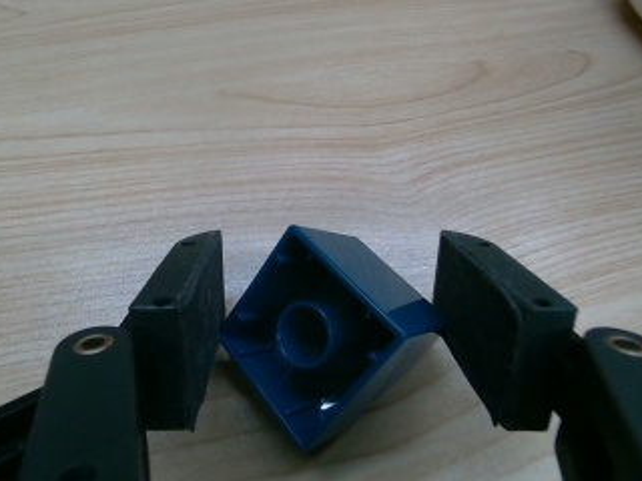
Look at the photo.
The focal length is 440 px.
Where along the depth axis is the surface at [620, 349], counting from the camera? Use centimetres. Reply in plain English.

In this image, the depth of the surface at [620, 349] is roughly 6.6cm.

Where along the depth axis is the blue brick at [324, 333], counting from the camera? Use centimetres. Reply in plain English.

In this image, the depth of the blue brick at [324, 333] is roughly 8.6cm.

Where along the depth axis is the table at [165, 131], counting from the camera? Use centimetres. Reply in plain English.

In this image, the depth of the table at [165, 131] is roughly 13.7cm.

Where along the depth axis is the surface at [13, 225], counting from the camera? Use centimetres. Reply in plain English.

In this image, the depth of the surface at [13, 225] is roughly 11.6cm.

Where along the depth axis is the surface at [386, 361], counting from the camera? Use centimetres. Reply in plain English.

In this image, the depth of the surface at [386, 361] is roughly 7.2cm.

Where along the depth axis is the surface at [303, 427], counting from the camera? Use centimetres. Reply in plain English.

In this image, the depth of the surface at [303, 427] is roughly 7.9cm.

